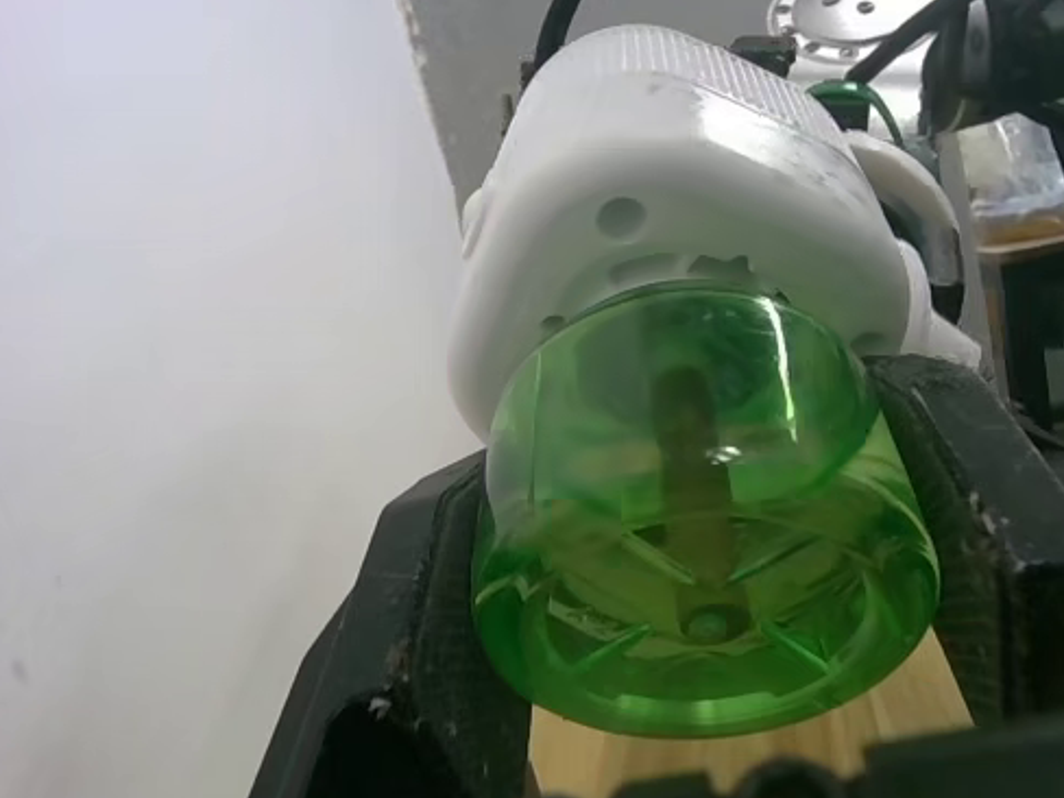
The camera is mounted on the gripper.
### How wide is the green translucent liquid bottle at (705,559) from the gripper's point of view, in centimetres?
4.1 cm

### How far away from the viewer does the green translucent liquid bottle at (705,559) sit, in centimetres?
7.8 cm

